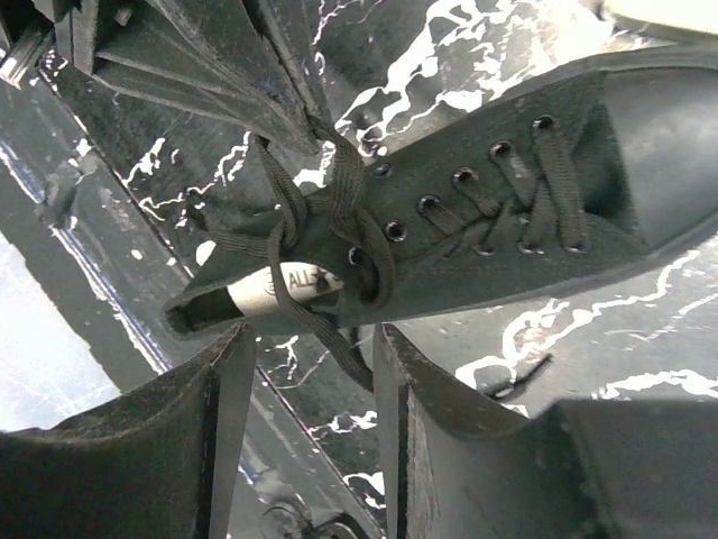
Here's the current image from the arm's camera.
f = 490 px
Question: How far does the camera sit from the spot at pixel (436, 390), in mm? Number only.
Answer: 89

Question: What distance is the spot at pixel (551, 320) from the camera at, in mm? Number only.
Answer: 237

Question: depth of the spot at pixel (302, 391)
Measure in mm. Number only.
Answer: 299

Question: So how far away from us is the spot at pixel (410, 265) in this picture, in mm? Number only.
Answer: 186

